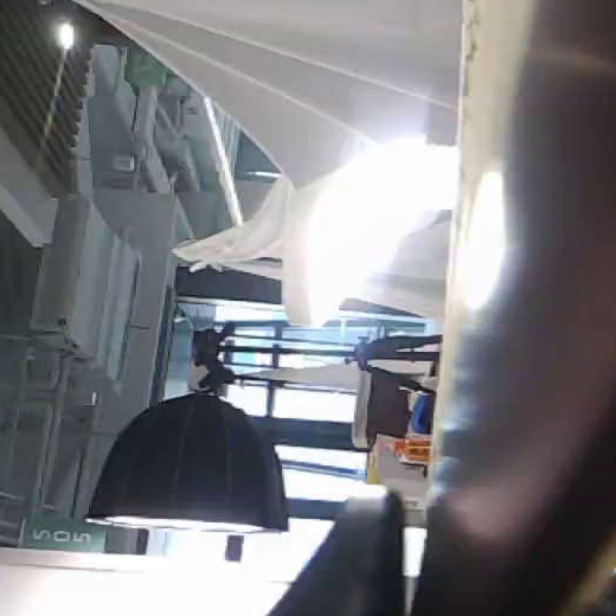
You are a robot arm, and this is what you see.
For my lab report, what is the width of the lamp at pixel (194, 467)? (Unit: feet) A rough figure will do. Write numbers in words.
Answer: two feet
